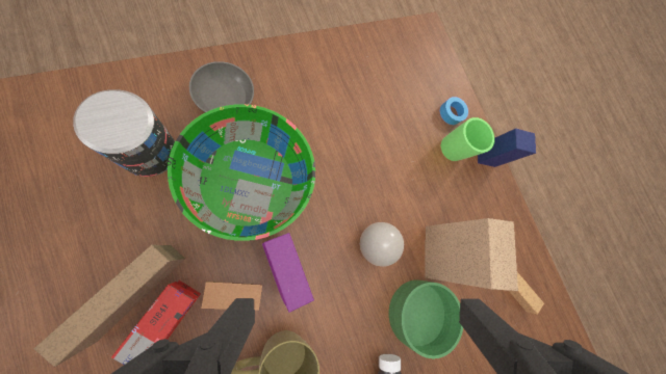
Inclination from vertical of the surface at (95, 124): 90°
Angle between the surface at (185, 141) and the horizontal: 83°
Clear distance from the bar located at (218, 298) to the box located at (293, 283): 0.02m
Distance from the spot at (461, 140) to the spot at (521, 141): 0.10m
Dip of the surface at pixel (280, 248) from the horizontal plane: 0°
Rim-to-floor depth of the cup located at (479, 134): 0.06m
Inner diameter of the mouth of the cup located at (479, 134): 0.06m
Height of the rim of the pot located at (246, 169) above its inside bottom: 0.07m
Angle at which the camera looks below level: 71°
